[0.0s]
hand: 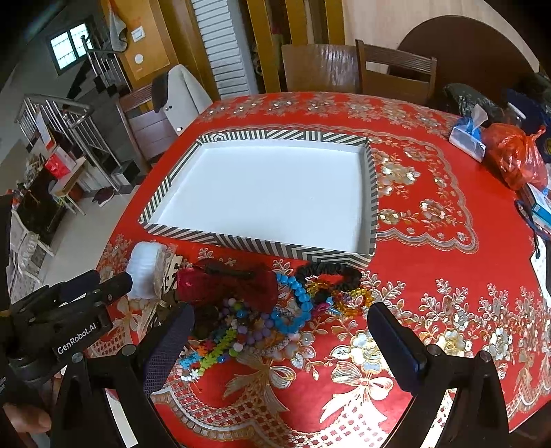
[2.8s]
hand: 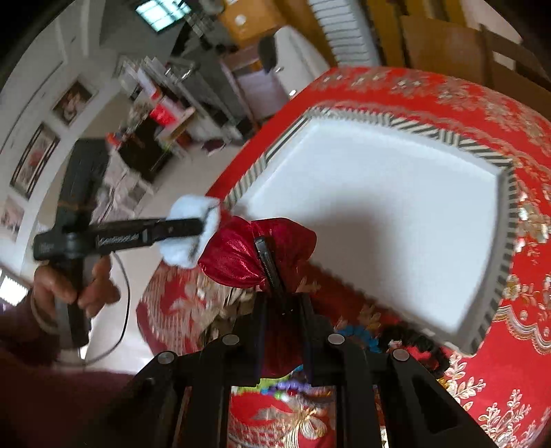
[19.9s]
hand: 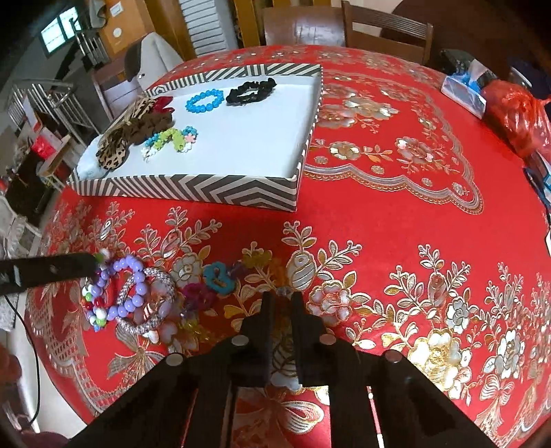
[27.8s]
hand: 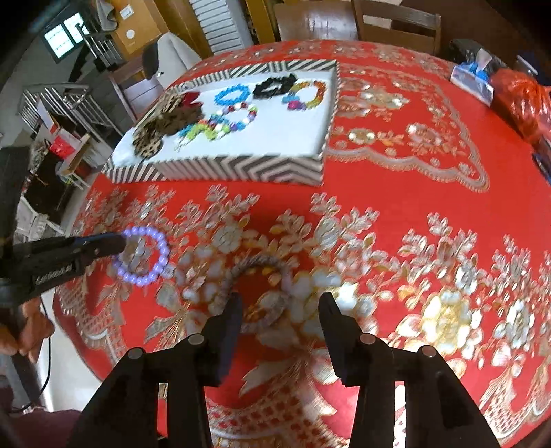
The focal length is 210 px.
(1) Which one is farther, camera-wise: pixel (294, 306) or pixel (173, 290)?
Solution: Pixel (173, 290)
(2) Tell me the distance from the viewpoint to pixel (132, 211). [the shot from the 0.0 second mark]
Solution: 35 centimetres
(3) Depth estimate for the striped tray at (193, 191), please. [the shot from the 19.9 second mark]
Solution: 15 centimetres
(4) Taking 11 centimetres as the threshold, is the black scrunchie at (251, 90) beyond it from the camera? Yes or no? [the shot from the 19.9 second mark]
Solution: Yes
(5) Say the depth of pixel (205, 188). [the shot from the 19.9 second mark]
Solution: 14 centimetres
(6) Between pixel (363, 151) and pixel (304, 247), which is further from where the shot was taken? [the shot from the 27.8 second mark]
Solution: Pixel (363, 151)
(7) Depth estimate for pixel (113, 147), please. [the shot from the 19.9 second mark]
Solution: 20 centimetres
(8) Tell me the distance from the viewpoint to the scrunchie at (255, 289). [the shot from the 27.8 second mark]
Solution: 15 centimetres
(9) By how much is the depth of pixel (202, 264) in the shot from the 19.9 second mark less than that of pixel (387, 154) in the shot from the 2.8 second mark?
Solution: 9 centimetres
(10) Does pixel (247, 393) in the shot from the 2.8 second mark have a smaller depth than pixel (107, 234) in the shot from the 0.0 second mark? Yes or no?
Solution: Yes
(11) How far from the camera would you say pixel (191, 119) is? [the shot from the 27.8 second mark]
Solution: 24 centimetres
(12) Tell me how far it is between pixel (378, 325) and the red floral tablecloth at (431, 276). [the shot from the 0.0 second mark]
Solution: 18 centimetres
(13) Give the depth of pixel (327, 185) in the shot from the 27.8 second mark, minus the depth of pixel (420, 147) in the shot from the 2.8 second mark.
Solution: -4 centimetres
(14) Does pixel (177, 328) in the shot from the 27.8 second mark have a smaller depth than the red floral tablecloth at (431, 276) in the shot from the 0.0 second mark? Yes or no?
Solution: Yes
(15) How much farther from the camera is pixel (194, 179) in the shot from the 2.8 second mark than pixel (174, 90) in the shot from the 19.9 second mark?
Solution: 180 centimetres
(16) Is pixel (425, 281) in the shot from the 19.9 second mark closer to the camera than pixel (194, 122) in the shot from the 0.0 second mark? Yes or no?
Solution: Yes
